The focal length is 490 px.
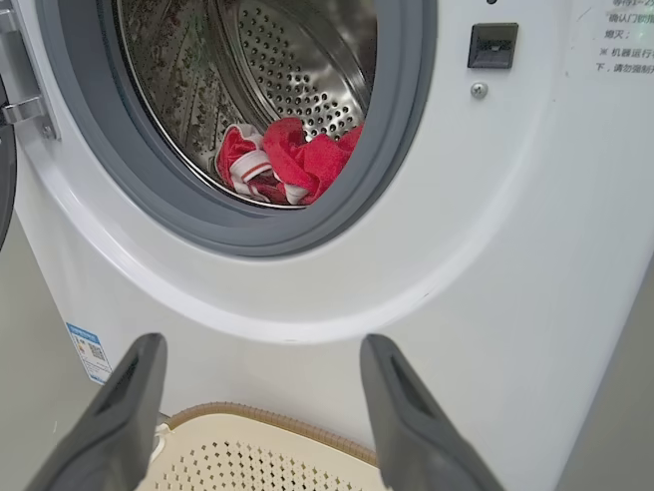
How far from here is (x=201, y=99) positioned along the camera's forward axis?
0.674 m

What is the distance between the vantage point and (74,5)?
395 mm

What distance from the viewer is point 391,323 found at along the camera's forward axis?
370 millimetres

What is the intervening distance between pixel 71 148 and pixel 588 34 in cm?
43.3

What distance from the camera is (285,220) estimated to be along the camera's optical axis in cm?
38.8

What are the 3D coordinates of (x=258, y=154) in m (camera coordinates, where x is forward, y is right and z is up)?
(0.483, -0.068, 0.090)

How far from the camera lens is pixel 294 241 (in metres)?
0.395

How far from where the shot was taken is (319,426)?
472 mm

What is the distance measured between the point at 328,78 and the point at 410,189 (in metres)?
0.440

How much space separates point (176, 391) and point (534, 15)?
0.508 m

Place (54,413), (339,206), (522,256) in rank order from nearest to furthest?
(522,256), (339,206), (54,413)

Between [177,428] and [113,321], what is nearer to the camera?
[177,428]

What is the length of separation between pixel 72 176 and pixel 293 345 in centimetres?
29.2

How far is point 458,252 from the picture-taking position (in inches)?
12.94

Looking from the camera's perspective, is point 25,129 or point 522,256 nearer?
point 522,256

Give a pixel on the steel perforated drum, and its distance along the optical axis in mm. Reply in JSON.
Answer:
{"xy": [289, 41], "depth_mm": 704}

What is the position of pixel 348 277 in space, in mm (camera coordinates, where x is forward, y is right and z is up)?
(392, 16, -26)

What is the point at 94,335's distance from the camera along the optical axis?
606 millimetres
